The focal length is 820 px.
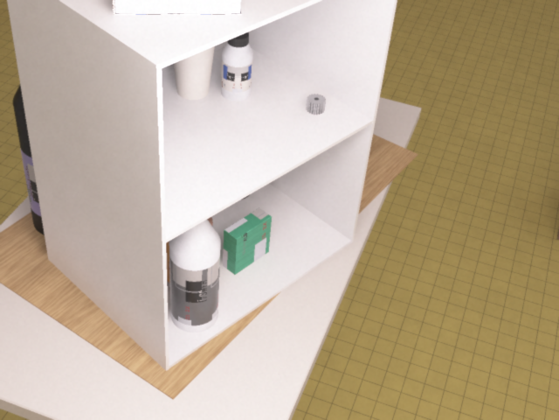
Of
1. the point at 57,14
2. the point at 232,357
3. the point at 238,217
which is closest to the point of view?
the point at 57,14

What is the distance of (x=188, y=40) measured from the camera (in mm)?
846

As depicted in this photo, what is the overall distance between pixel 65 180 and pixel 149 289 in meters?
0.188

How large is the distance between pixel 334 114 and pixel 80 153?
1.223ft

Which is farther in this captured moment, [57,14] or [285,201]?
[285,201]

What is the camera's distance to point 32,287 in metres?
1.221

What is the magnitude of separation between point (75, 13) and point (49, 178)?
0.313 m

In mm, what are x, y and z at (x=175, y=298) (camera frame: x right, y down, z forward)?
(-145, 123, 1141)

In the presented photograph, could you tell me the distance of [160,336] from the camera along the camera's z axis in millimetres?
1087

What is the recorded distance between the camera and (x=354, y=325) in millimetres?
2326

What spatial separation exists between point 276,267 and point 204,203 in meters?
0.292

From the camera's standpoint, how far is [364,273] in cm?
248.3

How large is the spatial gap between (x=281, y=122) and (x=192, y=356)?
0.350m

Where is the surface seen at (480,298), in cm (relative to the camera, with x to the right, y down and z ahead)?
(59.8, 26.3, 243.9)

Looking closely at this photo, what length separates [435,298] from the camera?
7.957 ft

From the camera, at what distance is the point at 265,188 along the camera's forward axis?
1.423 meters

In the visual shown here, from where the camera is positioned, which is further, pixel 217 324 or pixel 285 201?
pixel 285 201

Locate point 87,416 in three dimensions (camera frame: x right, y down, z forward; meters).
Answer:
(-0.249, 0.267, 1.065)

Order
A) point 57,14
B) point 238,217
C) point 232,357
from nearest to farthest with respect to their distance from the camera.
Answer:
point 57,14, point 232,357, point 238,217

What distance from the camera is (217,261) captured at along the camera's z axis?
43.47 inches

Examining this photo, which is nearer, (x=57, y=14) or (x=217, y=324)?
(x=57, y=14)

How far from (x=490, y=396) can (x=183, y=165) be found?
1407 mm

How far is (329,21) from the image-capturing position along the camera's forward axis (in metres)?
1.158
